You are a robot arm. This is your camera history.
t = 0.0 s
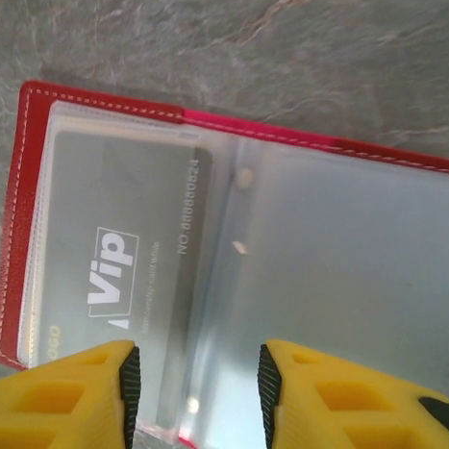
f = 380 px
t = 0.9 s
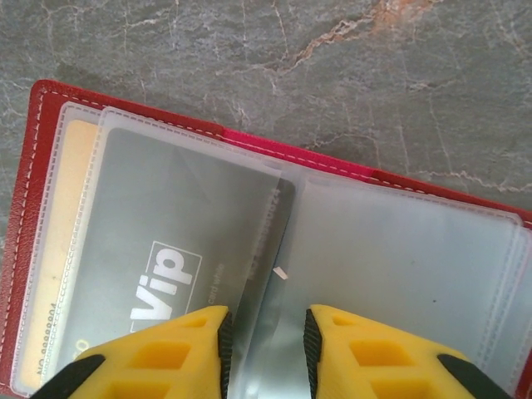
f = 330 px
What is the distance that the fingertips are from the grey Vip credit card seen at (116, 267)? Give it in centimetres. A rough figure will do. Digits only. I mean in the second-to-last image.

4

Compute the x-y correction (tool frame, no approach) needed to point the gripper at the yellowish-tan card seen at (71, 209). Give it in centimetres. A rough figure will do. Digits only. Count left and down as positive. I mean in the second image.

+6, -3

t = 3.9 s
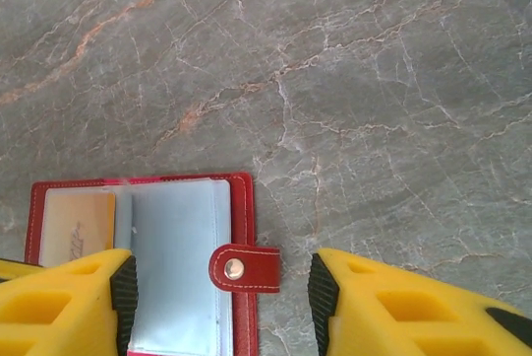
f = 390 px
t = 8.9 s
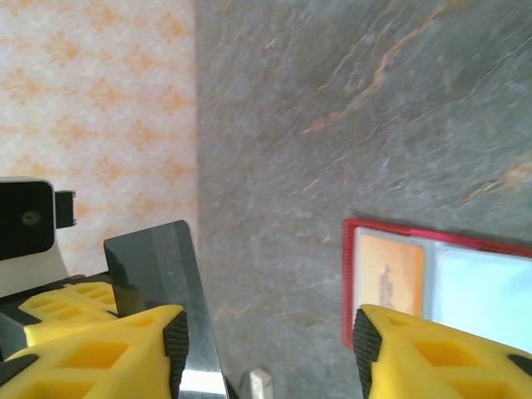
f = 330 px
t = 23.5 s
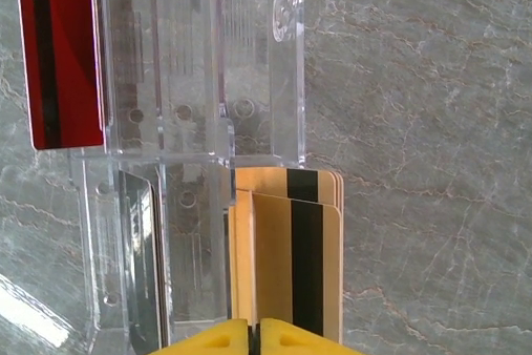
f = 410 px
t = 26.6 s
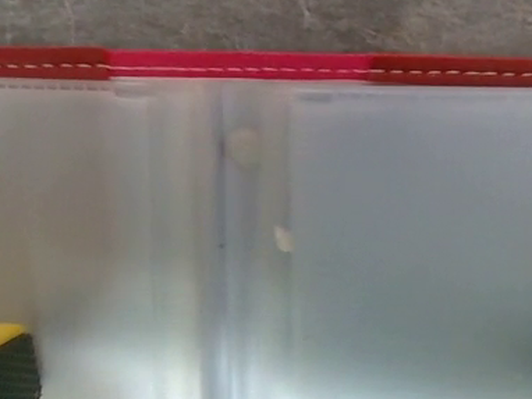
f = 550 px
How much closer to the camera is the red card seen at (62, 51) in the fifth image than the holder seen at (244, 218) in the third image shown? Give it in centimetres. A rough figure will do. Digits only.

4

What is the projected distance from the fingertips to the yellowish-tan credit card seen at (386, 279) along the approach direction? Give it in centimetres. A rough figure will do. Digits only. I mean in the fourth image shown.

10

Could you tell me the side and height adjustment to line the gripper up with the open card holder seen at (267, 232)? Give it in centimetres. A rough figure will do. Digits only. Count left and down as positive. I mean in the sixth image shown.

+1, -2

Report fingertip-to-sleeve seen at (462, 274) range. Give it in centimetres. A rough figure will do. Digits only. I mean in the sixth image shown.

3

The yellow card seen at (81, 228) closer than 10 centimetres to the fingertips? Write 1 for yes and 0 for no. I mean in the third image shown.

0

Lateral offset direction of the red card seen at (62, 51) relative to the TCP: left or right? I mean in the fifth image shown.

left

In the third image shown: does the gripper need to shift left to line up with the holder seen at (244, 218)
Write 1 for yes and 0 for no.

0

